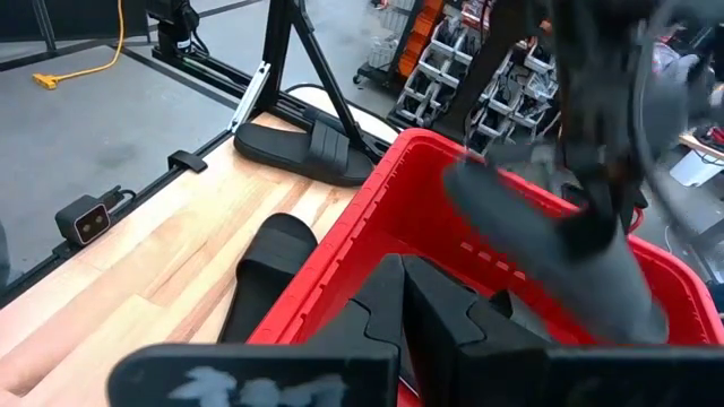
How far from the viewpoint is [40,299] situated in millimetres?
409

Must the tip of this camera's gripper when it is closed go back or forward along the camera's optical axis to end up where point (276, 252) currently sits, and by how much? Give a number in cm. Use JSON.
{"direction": "forward", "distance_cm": 36.8}

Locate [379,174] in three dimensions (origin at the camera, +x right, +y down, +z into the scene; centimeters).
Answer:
(1.9, -3.6, 42.2)

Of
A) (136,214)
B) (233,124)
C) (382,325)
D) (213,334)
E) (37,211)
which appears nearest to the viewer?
(382,325)

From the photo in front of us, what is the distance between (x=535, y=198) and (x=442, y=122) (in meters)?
0.237

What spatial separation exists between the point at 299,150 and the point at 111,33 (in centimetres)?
231.5

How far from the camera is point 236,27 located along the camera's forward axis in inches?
110.52

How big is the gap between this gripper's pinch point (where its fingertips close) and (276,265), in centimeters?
37.8

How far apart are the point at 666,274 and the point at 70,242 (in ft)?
2.521

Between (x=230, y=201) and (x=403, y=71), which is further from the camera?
(x=403, y=71)

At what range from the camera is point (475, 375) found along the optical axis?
0.172 feet

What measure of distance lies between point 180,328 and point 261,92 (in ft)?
1.584

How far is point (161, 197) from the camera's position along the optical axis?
55.4 cm

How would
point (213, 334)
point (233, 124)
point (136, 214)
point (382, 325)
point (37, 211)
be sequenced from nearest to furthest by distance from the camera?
point (382, 325)
point (213, 334)
point (136, 214)
point (233, 124)
point (37, 211)

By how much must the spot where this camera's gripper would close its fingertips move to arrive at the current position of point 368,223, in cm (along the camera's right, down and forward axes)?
(-0.6, -0.1, 27.2)

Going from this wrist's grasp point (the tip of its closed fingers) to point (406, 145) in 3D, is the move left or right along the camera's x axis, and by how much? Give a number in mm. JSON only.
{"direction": "right", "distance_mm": 48}

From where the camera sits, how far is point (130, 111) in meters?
1.894

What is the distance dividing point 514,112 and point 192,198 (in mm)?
2013

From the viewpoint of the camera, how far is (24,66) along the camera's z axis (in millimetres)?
1881

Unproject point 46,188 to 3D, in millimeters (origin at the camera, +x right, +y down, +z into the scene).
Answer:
(-1263, -72, 1443)

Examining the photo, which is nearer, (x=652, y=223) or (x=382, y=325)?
(x=382, y=325)

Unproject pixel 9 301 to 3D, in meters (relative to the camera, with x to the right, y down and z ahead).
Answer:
(-0.391, 0.105, 0.400)

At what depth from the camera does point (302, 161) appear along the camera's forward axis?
0.667 metres

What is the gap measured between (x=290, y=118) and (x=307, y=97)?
0.092 metres

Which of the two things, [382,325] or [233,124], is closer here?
[382,325]

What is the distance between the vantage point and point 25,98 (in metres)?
1.730

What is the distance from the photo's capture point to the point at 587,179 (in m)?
0.290
